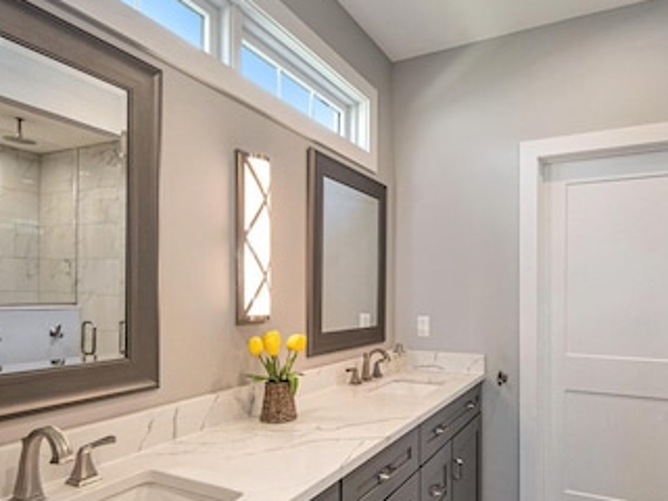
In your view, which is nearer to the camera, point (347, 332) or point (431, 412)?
point (431, 412)

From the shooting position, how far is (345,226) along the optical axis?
2403mm

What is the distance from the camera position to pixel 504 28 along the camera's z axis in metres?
2.55

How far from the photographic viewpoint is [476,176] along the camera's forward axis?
8.59ft

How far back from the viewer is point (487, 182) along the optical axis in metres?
2.58

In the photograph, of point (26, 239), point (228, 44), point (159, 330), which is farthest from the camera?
point (228, 44)

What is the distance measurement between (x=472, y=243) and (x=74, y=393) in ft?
6.62

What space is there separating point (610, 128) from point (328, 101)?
4.69ft

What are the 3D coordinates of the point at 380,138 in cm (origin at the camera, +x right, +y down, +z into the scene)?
(30, -63, 279)

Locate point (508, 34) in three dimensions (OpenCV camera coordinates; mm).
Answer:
(980, -1165, 2598)

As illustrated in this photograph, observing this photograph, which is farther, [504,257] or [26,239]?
[504,257]

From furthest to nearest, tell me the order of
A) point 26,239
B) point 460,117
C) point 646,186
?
point 460,117, point 646,186, point 26,239

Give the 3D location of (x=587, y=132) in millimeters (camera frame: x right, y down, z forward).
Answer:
(1310, -591, 2318)

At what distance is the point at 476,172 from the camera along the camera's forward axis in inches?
103

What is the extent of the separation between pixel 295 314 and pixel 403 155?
1330 millimetres

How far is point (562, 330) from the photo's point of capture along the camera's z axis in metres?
2.37

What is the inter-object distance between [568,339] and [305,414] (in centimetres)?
151

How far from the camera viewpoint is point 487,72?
266cm

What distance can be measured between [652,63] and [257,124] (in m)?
1.90

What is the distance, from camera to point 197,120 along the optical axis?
1647 mm

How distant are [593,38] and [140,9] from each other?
2.09 metres

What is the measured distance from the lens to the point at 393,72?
2.98 m

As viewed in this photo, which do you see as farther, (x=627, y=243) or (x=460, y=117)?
(x=460, y=117)
